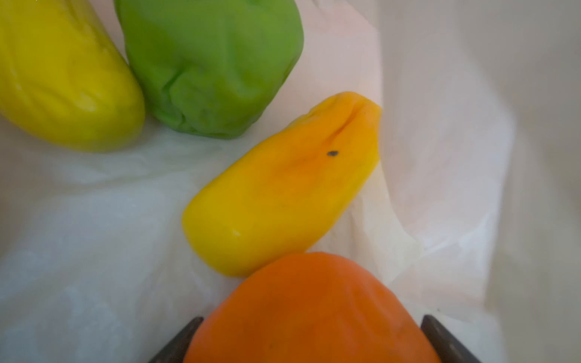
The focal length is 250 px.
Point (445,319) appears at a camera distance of 6 in.
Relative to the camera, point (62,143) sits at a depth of 4 in.
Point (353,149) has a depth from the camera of 5 in.
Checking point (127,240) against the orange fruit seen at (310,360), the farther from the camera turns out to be point (127,240).
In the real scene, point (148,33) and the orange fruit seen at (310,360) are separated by 4 in, point to point.
